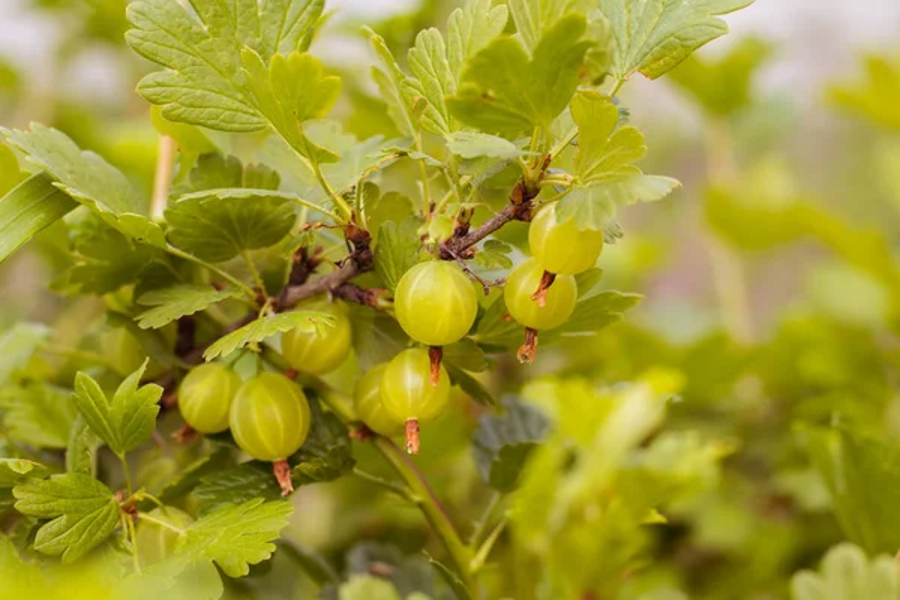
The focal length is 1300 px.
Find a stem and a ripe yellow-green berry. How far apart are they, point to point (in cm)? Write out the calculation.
Stem: pixel (429, 507), depth ≈ 28.1 cm
Ripe yellow-green berry: pixel (435, 303), depth ≈ 23.5 cm
Offset across the image ≈ 4.4 cm
Depth offset = 28.1 - 23.5 = 4.6 cm
Distance = sqrt(offset across the image^2 + depth offset^2) = sqrt(4.4^2 + 4.6^2) = 6.4 cm
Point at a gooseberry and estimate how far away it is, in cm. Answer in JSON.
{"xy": [270, 422], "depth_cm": 25.4}
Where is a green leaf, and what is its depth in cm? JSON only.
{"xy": [522, 81], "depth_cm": 22.3}
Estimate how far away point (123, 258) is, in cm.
27.7
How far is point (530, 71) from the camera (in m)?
0.222
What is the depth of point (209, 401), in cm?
26.5
